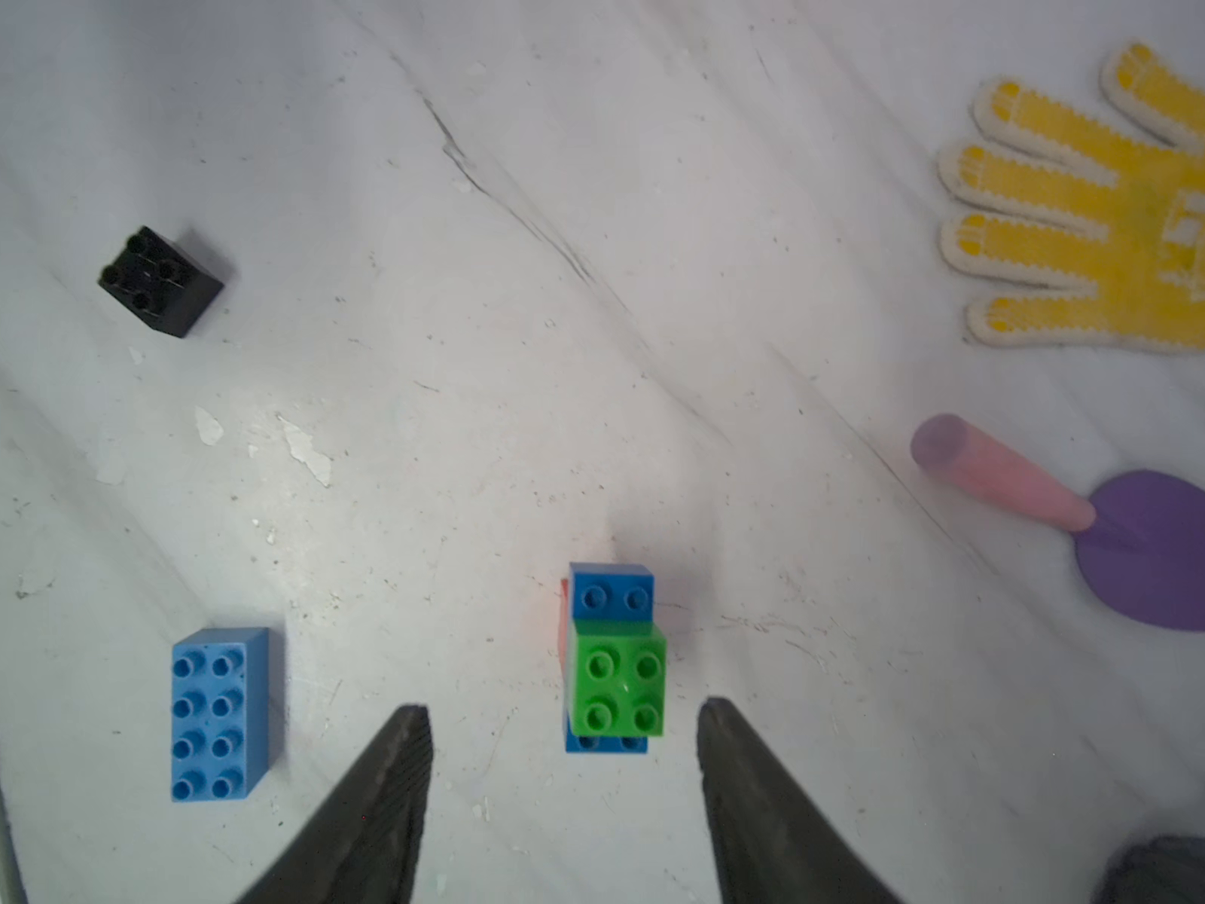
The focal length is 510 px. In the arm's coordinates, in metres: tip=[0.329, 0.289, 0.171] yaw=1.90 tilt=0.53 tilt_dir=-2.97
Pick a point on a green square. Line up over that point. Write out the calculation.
Green square: at (614, 681)
Going straight down, the gripper lands at: (532, 572)
Offset right in the picture ≈ 0.026 m
Offset up in the picture ≈ -0.020 m
Picture right, in the arm's axes = (cos(yaw), sin(yaw)) = (cos(1.90), sin(1.90)) = (-0.323, 0.946)
Picture up, in the arm's axes = (-sin(yaw), cos(yaw)) = (-0.946, -0.323)
Move = offset right * picture right + offset up * picture up = 0.026 * (-0.323, 0.946) + (-0.020) * (-0.946, -0.323) = (0.011, 0.031) m
New position = tip + move = (0.329, 0.289) + (0.011, 0.031) = (0.340, 0.320) m
Length of the move = sqrt(0.011^2 + 0.031^2) = 0.033 m
Lined up to begin with (within 0.02 m)? 0.033 >= 0.02, so no
